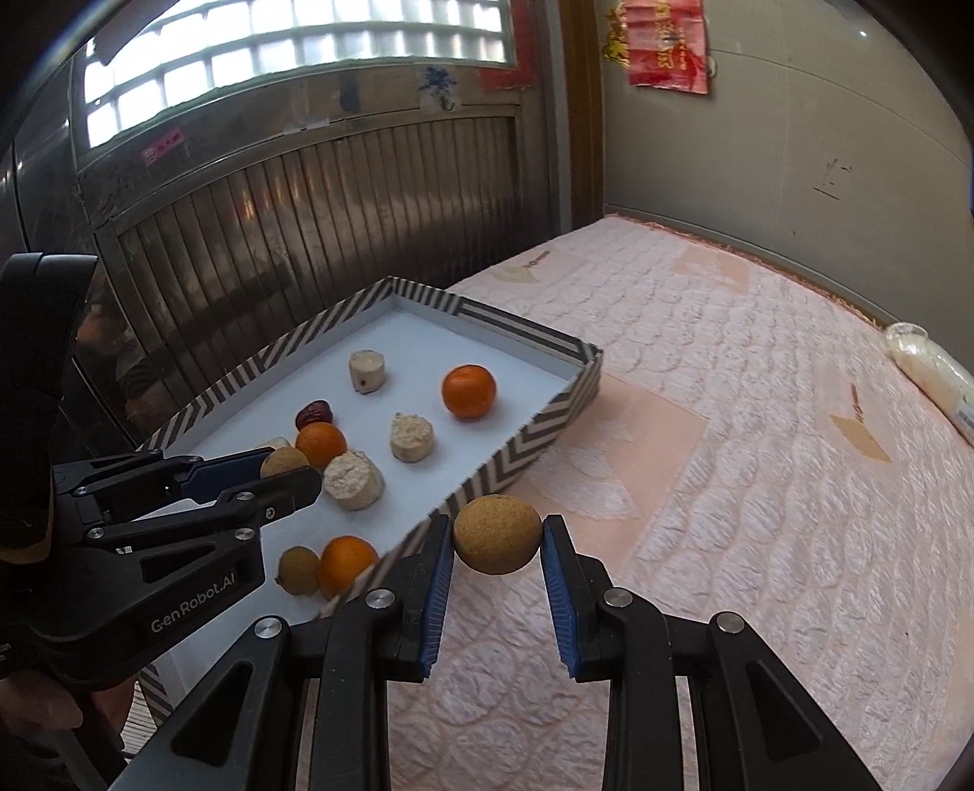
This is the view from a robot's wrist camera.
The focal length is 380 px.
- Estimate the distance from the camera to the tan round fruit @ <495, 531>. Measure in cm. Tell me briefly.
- Roughly 11.0 centimeters.
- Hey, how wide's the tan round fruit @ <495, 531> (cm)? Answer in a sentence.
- I'd say 2.7 centimeters.
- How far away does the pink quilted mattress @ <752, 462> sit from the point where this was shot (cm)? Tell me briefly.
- Close to 19.5 centimeters.
